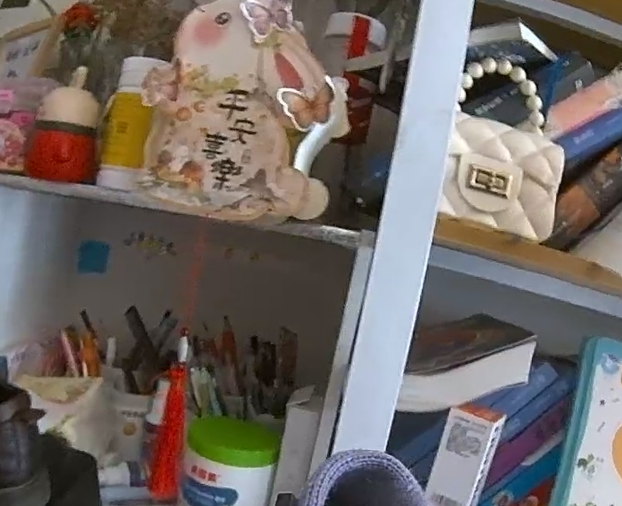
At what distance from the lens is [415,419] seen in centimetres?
48.3

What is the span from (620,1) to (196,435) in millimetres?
602

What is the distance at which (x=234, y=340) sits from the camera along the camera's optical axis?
26.20 inches

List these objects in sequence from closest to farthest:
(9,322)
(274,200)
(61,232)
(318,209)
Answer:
1. (274,200)
2. (318,209)
3. (9,322)
4. (61,232)

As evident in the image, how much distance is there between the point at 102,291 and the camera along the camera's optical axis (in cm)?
75.1

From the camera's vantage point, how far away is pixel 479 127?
441 mm

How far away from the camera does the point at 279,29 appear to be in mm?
422

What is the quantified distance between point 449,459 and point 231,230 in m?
0.414

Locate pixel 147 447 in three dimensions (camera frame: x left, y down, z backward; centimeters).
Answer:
(17.6, 20.2, -57.5)

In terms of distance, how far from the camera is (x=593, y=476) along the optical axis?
0.435 metres

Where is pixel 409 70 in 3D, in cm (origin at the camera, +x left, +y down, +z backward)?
(-7.3, -14.0, -41.9)

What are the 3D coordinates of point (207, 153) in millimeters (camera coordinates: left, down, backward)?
(78, -78, -437)

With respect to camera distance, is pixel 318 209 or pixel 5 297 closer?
pixel 318 209

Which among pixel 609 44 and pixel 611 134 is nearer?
pixel 611 134

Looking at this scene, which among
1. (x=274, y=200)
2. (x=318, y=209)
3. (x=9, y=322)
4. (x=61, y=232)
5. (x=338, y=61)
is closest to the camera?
(x=274, y=200)

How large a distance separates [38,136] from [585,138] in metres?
0.500

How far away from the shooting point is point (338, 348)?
44.9cm

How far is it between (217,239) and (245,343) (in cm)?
14.3

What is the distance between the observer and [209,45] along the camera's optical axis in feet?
1.432

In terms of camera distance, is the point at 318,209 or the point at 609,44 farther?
the point at 609,44

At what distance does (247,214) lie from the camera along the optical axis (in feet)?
1.408

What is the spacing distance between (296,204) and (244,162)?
52mm

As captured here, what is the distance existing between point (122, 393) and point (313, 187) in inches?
12.66
